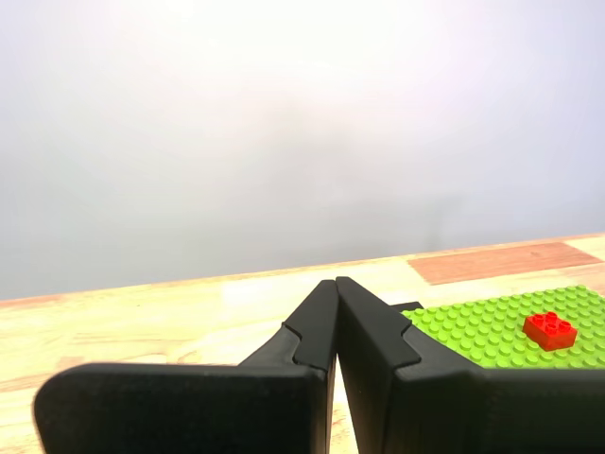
### How long would a straight line from the spot at (94, 200) to the spot at (170, 271) be (centimeters)?
About 26.8 cm

### How long would a straight line from the spot at (433, 278) to the spot at (550, 69) be (centimeters)?
About 94.9 cm

### How long would a straight line from the spot at (492, 100) to the spot at (481, 158) be (centimeters)?
About 16.6 cm

